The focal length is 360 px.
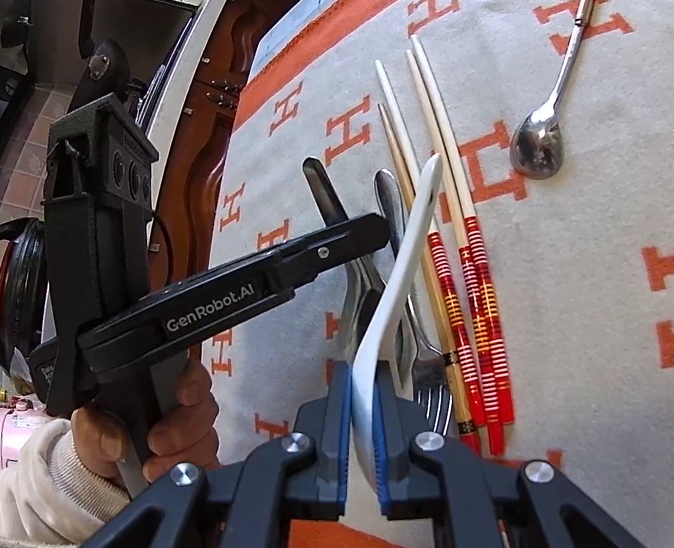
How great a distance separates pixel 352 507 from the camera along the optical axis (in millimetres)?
171

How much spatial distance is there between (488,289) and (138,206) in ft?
0.564

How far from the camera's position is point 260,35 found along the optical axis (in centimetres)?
65.9

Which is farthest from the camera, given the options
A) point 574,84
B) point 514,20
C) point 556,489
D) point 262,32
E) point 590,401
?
point 262,32

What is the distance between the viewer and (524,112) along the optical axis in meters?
0.141

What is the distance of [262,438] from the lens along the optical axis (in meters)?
0.248

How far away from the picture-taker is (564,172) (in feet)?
0.406

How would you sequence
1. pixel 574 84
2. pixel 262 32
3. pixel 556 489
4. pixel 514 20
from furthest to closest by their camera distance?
pixel 262 32 > pixel 514 20 > pixel 574 84 > pixel 556 489

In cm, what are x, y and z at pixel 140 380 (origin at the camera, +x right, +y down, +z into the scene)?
(-8.5, 4.5, 13.3)

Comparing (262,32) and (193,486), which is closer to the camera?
(193,486)

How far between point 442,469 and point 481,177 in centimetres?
13.3

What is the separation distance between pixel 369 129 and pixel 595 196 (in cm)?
15.1

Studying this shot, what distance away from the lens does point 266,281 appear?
131 mm

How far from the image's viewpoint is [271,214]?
0.973 feet

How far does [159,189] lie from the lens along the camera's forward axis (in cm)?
43.8

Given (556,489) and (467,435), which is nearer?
(556,489)

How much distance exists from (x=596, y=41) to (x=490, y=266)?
0.130 metres

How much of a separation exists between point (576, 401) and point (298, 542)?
0.667 feet

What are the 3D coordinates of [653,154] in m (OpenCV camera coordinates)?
(0.123, -0.048, 0.093)

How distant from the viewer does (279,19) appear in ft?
2.338

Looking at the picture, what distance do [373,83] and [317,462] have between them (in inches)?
9.46

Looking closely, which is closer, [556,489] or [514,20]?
[556,489]

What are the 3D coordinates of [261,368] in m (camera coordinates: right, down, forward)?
(-0.058, 0.072, 0.263)
